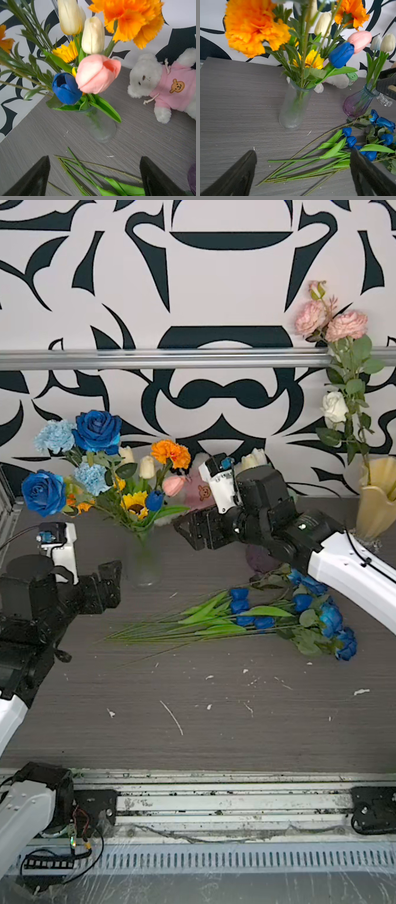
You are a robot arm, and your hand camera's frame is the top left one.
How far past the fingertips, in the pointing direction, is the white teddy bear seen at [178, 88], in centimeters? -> 23.2
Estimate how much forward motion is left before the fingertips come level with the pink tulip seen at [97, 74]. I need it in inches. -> 1.1
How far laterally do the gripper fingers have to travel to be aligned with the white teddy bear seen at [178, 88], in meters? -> 0.223 right
